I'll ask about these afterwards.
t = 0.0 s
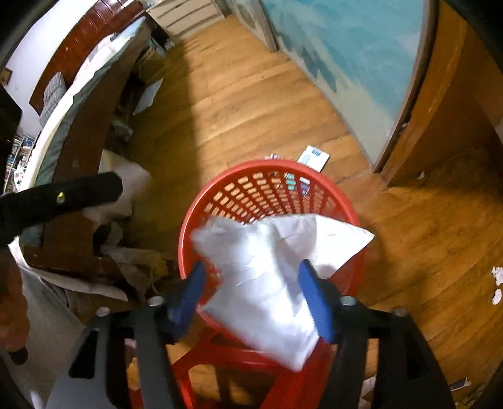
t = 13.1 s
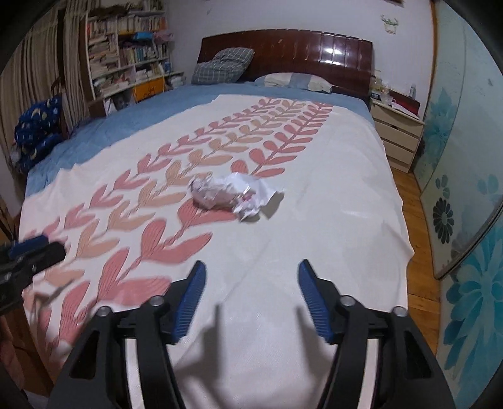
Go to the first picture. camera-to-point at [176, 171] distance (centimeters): 71.4
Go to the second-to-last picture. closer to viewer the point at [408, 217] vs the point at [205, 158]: point at [408, 217]
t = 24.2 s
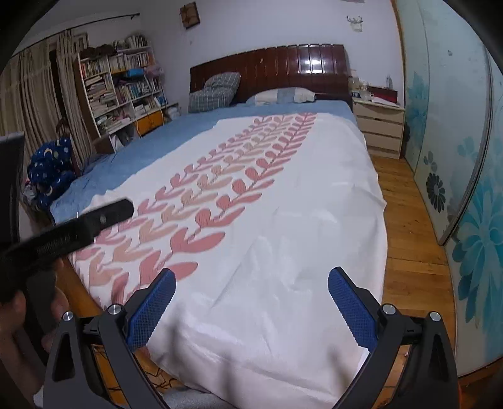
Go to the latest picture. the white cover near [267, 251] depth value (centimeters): 26.5
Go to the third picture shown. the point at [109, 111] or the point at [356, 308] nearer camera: point at [356, 308]
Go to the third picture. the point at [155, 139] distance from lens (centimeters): 123.7
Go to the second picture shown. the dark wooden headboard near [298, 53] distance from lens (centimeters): 125.1
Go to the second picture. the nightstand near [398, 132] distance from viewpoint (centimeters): 111.9
